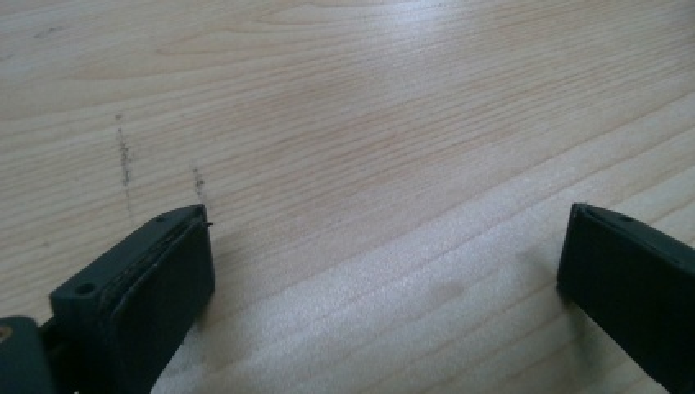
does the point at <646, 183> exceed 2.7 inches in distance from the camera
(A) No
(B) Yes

B

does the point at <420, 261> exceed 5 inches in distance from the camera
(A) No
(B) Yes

A

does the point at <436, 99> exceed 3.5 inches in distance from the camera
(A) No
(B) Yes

B

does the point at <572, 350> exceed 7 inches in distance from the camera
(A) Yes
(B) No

B

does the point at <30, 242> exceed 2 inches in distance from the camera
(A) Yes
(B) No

A

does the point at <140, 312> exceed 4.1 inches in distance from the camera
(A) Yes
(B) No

B

